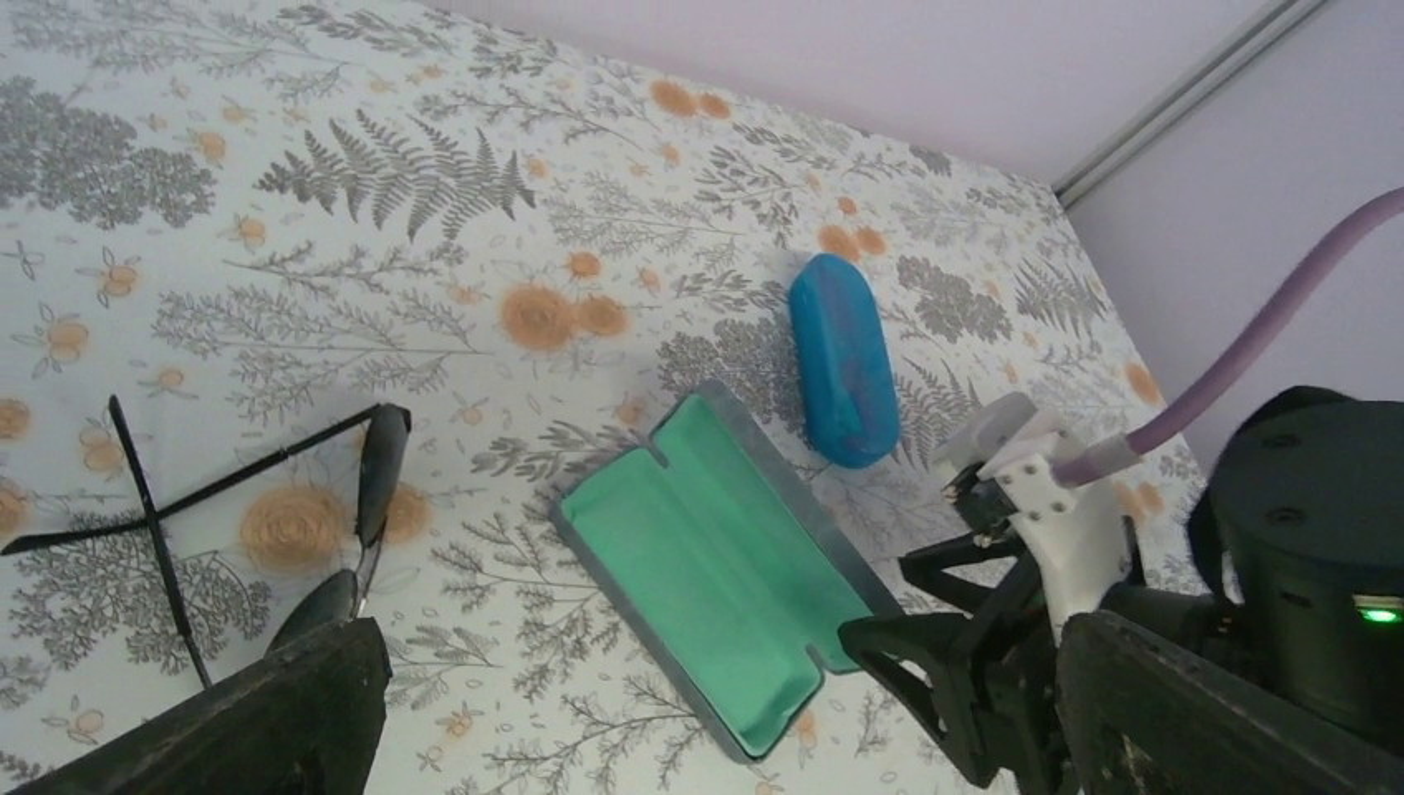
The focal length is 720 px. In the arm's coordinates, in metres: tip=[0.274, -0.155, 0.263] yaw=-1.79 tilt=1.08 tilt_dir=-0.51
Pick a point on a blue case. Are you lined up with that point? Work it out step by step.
Blue case: at (845, 368)
Spot straight below the gripper: (426, 790)
Gap right in the picture ≈ 0.207 m
Gap up in the picture ≈ 0.246 m
Picture right, in the arm's axes = (cos(yaw), sin(yaw)) = (cos(-1.79), sin(-1.79)) = (-0.217, -0.976)
Picture up, in the arm's axes = (-sin(yaw), cos(yaw)) = (0.976, -0.217)
Move = gap right × picture right + gap up × picture up = 0.207 × (-0.217, -0.976) + 0.246 × (0.976, -0.217) = (0.195, -0.255) m
Goal = tip + move = (0.274, -0.155) + (0.195, -0.255) = (0.469, -0.410) m
Length of the move = √(0.195² + (-0.255)²) = 0.321 m
Lined up (within 0.02 m)? 0.321 ≥ 0.02, so no
